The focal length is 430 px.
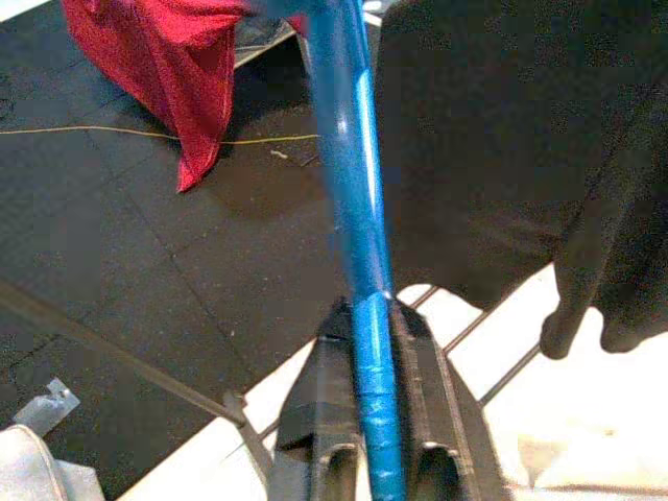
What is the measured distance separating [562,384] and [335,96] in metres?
0.851

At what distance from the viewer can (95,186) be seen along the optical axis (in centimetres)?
119.0

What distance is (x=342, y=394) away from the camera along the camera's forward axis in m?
0.075

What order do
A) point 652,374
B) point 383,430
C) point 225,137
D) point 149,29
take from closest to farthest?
1. point 383,430
2. point 652,374
3. point 149,29
4. point 225,137

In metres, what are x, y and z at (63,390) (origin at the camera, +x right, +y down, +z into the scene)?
(-0.574, 0.303, 0.873)

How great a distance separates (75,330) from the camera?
0.410 meters

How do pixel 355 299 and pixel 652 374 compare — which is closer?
pixel 355 299

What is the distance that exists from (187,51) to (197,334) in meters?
0.627

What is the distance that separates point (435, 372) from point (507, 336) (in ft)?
2.701

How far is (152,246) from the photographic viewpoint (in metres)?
1.049

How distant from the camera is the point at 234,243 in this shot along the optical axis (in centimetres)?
101.9

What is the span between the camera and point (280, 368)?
2.802 feet

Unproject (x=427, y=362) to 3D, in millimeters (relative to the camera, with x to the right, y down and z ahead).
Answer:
(17, 22, 80)

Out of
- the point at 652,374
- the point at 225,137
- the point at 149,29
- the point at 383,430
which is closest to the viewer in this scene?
the point at 383,430

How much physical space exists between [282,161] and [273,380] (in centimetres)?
57.6

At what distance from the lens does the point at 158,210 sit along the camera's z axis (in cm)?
111.1

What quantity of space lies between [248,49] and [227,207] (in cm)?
43.8

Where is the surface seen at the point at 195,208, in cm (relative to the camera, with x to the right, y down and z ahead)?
(-36.9, -10.0, 109.6)

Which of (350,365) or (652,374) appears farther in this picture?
(652,374)

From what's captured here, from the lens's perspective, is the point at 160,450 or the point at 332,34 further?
the point at 160,450

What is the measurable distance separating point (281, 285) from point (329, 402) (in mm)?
881

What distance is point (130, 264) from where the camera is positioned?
1.029 metres

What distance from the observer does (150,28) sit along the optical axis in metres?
0.931
